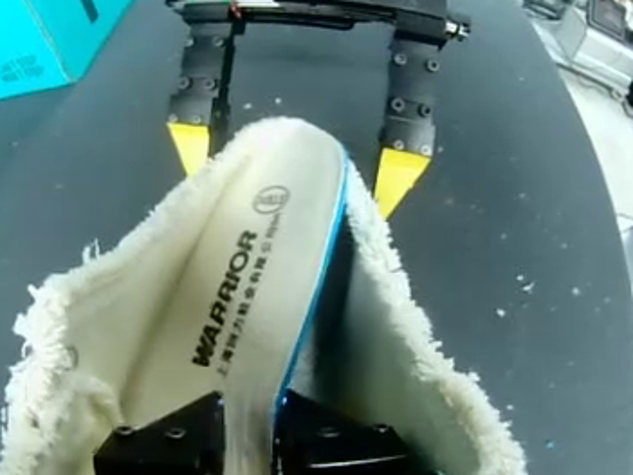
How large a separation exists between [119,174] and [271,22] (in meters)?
0.122

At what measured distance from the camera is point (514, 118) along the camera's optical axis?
255mm

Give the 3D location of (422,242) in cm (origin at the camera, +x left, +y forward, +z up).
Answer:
(-5.7, 19.9, -0.2)

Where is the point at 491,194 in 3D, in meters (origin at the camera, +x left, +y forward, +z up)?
(-0.110, 0.220, 0.028)

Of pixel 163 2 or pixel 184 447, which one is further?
pixel 163 2

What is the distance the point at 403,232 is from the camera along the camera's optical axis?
201 mm

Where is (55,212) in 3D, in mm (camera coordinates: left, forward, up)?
(152, 186, 17)

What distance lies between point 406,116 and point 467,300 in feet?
0.324

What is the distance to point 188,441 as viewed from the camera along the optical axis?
0.074 m

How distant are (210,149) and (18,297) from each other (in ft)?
0.453

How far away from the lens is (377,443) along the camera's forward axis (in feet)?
0.253

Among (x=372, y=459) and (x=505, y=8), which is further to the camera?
(x=505, y=8)

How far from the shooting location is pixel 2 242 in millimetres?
174

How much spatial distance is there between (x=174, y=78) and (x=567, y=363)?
1.019 feet

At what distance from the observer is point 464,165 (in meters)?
0.226

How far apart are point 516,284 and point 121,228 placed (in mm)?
222

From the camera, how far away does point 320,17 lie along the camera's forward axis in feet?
0.500

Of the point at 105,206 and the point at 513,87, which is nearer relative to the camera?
the point at 105,206

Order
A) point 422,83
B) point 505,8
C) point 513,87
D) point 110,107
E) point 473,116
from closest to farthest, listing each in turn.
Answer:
1. point 422,83
2. point 110,107
3. point 473,116
4. point 513,87
5. point 505,8

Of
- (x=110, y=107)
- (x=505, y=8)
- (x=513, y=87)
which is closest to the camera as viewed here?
(x=110, y=107)

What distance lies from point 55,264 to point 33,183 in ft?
0.217

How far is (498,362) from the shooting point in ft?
0.579

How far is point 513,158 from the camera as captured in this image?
0.774 ft
